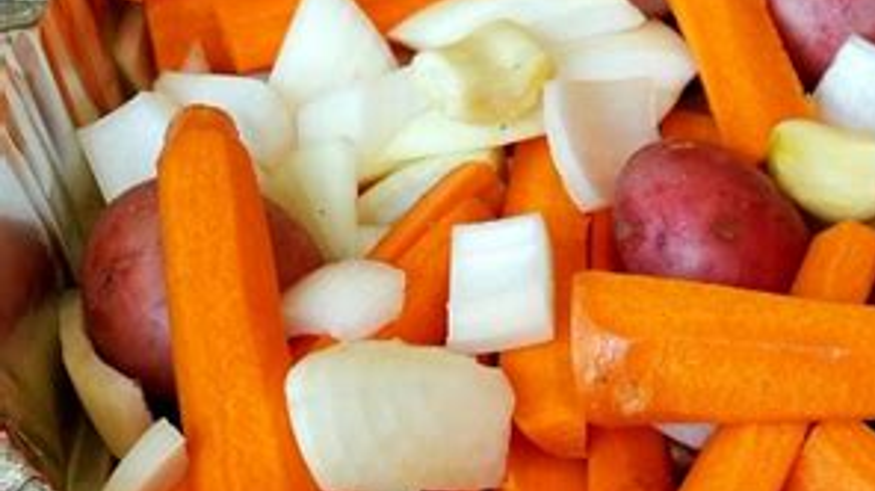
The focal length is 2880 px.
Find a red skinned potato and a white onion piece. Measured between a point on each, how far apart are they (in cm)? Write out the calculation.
Red skinned potato: at (143, 285), depth ≈ 46.4 cm
White onion piece: at (527, 10), depth ≈ 51.2 cm
Offset in the image plane ≈ 7.6 cm
Depth offset = 51.2 - 46.4 = 4.8 cm
Distance = √(offset in the image plane² + depth offset²) = √(7.6² + 4.8²) = 9.0 cm
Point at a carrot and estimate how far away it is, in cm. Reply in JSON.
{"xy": [858, 365], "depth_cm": 44.6}
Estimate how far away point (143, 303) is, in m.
0.46
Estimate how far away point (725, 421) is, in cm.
44.9
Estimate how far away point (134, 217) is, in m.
0.47
